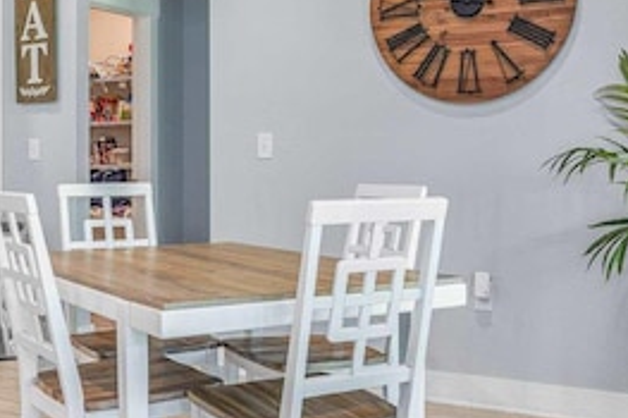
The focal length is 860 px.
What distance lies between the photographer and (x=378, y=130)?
3922 millimetres

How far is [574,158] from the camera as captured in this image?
11.8ft

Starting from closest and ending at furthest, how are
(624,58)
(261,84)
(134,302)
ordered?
(134,302)
(624,58)
(261,84)

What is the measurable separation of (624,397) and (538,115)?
115cm

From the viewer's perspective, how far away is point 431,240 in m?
2.01

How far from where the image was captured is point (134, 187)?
337 cm

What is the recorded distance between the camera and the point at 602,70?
3.56 meters

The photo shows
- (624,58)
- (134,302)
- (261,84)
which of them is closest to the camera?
(134,302)

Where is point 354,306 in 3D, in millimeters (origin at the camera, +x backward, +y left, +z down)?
(-1940, -84, 214)

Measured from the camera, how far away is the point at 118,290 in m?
1.96

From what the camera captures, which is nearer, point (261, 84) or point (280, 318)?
point (280, 318)

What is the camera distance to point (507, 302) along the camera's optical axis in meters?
3.74

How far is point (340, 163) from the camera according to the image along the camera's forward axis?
400 cm

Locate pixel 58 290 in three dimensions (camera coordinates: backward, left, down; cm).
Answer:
(-212, 65, 21)

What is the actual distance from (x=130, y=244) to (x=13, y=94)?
2207mm

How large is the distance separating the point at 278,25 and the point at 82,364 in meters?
2.20

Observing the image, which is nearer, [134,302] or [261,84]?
[134,302]

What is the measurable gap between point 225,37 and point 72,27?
3.36ft

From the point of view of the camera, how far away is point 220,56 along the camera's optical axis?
13.9 ft

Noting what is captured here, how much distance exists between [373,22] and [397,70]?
0.81ft

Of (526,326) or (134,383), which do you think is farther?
(526,326)

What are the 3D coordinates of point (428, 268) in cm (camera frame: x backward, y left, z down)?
(-202, -25, 13)

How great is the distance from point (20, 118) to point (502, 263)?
2.82 m
